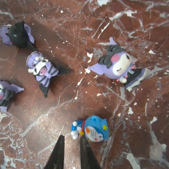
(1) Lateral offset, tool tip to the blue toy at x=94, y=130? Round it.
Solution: Laterally, the blue toy at x=94, y=130 lies away from the gripper tips by 3 centimeters right.
